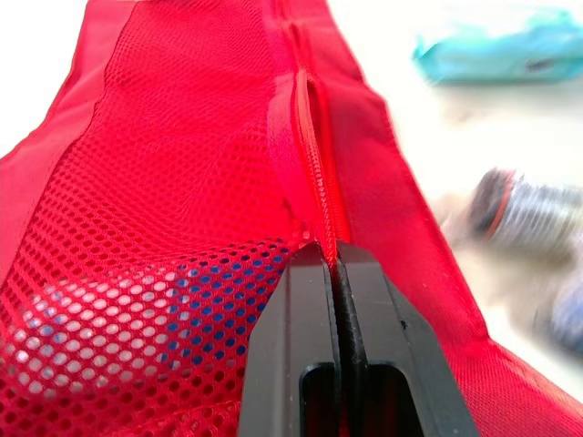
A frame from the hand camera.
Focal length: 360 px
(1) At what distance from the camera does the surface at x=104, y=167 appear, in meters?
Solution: 0.129
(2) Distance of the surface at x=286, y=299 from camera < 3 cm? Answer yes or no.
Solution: No.
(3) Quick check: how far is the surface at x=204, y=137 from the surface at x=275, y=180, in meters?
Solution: 0.039
